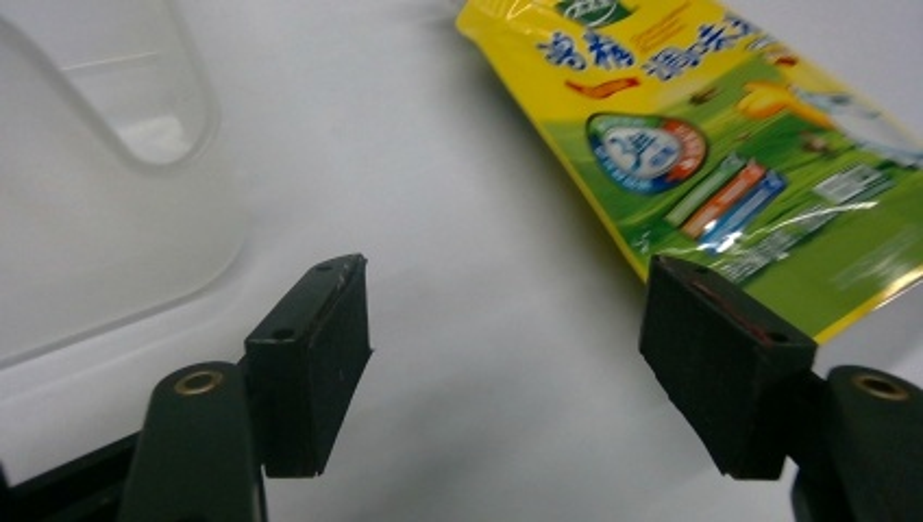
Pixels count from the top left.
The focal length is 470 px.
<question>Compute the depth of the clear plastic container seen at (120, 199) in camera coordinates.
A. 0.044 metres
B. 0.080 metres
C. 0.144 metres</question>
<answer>C</answer>
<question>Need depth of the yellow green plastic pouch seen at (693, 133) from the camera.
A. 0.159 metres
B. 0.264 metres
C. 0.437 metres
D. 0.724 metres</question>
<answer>A</answer>
